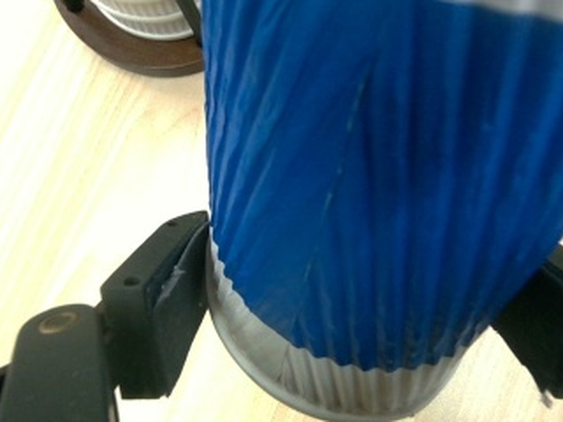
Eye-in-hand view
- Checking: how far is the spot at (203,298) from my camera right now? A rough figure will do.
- Around 0.09 m
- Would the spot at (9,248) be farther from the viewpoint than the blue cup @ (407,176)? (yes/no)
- Yes
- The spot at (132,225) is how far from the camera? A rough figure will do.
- Around 0.19 m
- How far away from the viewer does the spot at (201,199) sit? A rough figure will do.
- Around 0.19 m
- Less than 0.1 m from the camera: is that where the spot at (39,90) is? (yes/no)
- No
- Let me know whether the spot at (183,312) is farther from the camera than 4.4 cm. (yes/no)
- Yes
